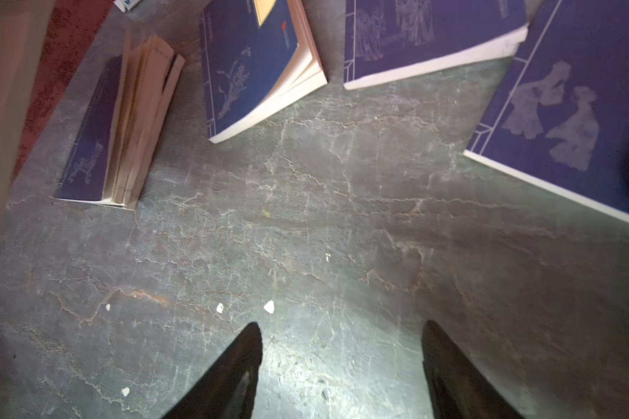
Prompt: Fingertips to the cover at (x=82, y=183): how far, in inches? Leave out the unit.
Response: 14.0

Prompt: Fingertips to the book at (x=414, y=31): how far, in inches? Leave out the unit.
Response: 8.3

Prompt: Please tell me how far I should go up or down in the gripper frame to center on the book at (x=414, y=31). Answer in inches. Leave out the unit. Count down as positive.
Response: -4.5

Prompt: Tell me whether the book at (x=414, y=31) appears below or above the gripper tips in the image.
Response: above

